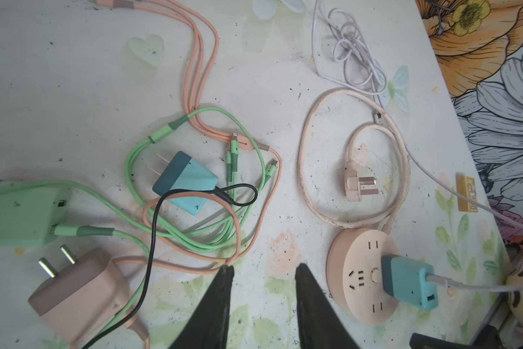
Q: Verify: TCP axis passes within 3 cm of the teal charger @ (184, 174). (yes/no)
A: No.
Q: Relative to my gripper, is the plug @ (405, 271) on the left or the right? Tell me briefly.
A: Right, I think.
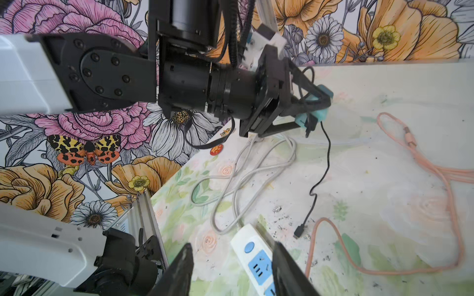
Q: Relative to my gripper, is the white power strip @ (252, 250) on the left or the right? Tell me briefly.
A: Right, I think.
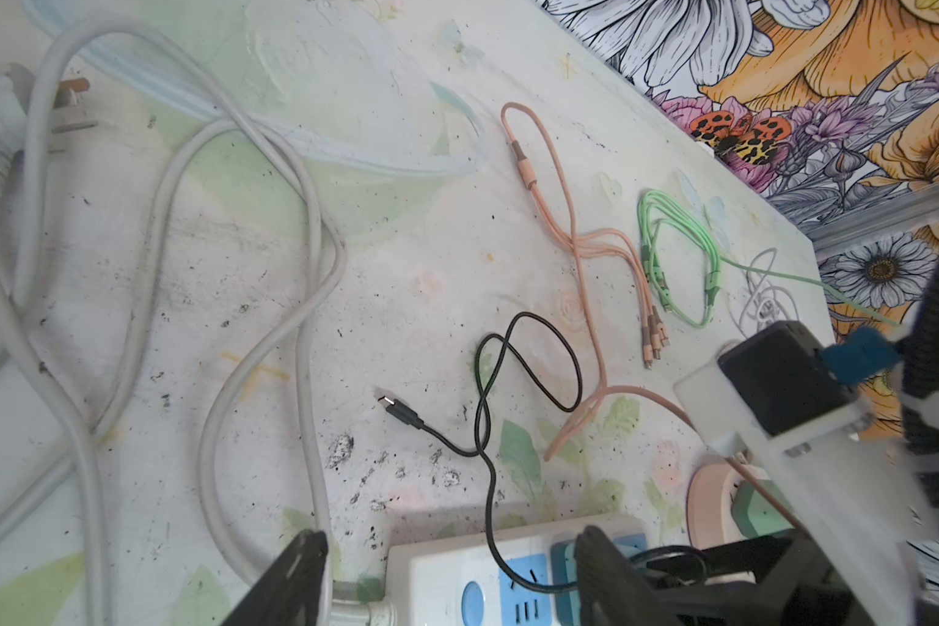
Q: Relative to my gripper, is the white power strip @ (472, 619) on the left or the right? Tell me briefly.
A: Right, I think.
